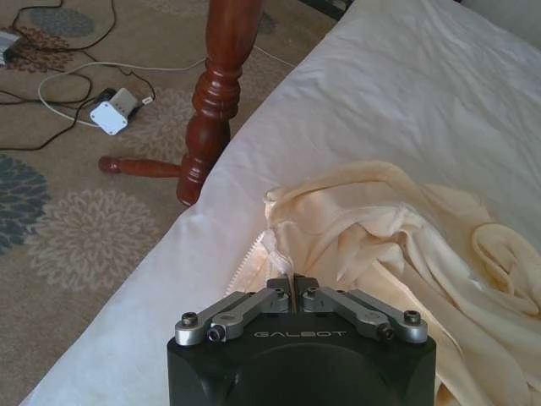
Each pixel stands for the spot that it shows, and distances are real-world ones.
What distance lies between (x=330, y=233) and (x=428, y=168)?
0.321 m

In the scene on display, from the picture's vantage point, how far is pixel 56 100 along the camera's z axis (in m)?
1.186

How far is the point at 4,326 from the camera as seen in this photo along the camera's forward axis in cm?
75.4

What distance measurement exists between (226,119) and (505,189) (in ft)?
1.862

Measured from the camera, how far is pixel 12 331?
75.2cm

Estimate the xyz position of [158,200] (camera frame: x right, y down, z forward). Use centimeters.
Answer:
(-36.9, -2.1, 107.8)

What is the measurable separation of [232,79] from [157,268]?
50.4 centimetres

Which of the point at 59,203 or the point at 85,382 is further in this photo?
the point at 59,203

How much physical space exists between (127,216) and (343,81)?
0.745 m

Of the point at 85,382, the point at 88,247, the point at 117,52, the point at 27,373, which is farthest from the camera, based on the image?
the point at 117,52

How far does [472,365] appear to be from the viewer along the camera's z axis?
31.3 centimetres

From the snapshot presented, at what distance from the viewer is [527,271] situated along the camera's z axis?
0.405 m

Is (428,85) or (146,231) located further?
(146,231)

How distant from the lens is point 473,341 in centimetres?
32.6

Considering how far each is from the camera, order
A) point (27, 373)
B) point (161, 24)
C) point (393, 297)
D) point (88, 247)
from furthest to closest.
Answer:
point (161, 24) → point (88, 247) → point (27, 373) → point (393, 297)

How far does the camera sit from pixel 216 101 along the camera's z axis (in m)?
0.716

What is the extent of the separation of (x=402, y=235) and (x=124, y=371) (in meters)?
0.276

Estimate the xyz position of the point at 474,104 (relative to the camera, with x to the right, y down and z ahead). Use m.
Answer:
(0.453, -0.231, 0.741)

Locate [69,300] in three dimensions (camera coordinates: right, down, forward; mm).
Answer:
(-507, 234, 826)

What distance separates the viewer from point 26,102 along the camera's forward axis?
3.733 feet

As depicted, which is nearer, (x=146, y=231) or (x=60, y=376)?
(x=60, y=376)

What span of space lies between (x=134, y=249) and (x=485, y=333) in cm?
87.4

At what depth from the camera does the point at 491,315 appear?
33.9cm
